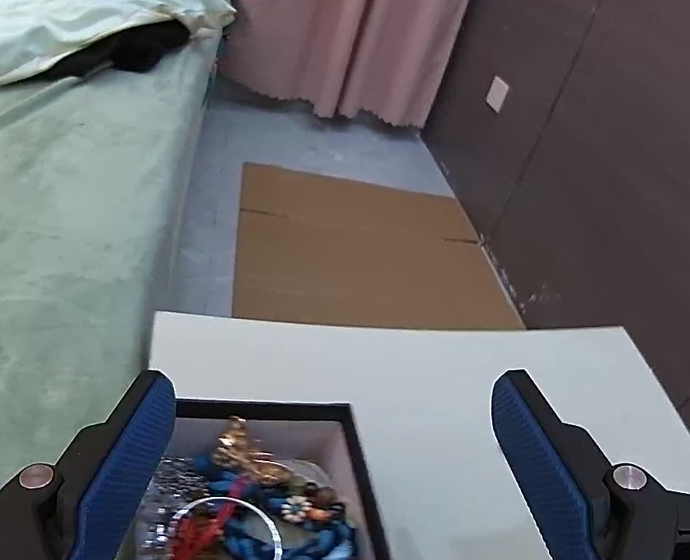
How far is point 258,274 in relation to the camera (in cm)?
102.9

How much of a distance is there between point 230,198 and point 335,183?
328 mm

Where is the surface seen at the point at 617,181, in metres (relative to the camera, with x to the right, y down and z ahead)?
(0.554, -0.190, 0.874)

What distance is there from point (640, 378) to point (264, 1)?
55.24 inches

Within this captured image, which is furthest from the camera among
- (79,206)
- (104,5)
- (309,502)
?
(104,5)

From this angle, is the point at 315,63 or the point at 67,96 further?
the point at 315,63

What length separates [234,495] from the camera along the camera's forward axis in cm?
20.9

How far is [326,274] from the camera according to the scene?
108.9cm

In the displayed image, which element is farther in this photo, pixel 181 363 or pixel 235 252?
pixel 235 252

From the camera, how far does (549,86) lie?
108.9 centimetres

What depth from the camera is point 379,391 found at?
32.1 cm

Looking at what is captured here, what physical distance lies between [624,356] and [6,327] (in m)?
0.508

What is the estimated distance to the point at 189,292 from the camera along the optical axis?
0.935 meters

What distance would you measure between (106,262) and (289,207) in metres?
0.925

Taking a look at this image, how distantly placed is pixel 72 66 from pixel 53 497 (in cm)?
63.7

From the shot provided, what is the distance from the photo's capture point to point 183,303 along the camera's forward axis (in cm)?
90.8

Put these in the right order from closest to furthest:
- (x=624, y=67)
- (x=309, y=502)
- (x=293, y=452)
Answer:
(x=309, y=502)
(x=293, y=452)
(x=624, y=67)

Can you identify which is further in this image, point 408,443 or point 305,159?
point 305,159

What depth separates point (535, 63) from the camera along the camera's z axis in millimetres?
1142

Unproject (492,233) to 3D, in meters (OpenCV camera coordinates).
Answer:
(0.408, -0.125, 1.313)

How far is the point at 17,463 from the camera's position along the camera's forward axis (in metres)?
0.204

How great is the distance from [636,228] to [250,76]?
4.185 ft

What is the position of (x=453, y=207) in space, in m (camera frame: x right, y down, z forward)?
(0.337, -0.223, 1.486)
